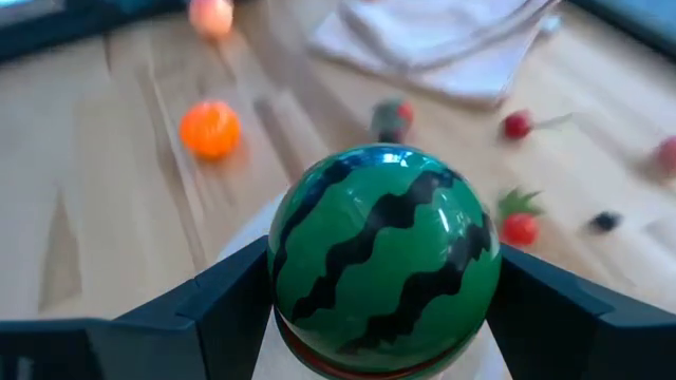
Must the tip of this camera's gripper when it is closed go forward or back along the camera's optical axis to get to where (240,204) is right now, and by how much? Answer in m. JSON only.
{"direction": "forward", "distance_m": 0.181}

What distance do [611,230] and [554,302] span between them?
0.26 metres

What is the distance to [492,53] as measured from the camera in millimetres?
367

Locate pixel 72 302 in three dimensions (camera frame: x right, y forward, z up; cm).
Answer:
(-20.3, 25.1, -8.2)

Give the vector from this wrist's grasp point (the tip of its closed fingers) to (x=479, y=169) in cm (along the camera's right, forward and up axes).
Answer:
(10.6, 18.9, 3.8)

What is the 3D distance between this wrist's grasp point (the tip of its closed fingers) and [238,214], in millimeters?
202

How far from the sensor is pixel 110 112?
1.186 feet

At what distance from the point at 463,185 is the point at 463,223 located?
11 millimetres

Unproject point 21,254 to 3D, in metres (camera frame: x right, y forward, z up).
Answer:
(-0.264, 0.275, -0.051)

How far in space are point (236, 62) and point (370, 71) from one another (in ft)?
0.52

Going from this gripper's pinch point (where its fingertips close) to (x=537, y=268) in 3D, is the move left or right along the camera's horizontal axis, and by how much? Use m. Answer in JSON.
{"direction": "right", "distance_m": 0.034}

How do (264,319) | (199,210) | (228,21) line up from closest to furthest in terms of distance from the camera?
1. (264,319)
2. (199,210)
3. (228,21)

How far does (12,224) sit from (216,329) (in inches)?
13.61

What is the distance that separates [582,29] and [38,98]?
2.056 ft

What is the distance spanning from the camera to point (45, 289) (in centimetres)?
25.8

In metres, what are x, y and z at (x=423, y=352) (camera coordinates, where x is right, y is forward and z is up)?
(0.016, 0.072, -0.034)

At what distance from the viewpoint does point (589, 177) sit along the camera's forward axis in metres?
0.29

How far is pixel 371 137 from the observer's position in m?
0.32

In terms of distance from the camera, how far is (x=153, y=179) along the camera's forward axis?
0.31 m

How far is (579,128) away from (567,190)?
0.07 meters

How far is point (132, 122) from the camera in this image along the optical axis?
351 mm

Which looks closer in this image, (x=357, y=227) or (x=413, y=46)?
(x=357, y=227)

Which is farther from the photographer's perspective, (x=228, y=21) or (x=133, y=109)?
(x=228, y=21)

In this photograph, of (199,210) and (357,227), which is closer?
(357,227)

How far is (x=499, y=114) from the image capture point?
33.0 centimetres

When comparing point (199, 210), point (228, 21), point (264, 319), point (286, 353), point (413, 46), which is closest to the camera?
point (264, 319)

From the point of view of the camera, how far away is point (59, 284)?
259 mm
